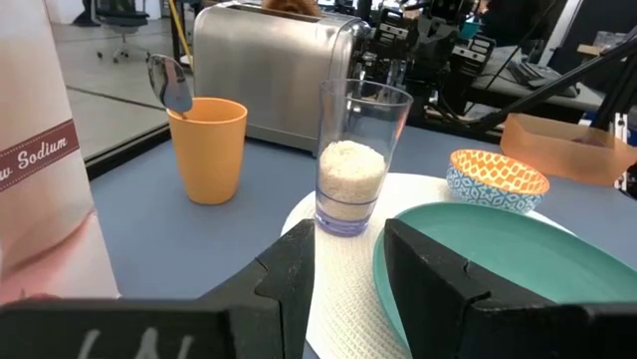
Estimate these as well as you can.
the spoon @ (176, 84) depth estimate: 28cm
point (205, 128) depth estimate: 31cm
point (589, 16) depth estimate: 286cm
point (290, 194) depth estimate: 41cm
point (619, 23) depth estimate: 272cm
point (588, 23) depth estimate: 288cm
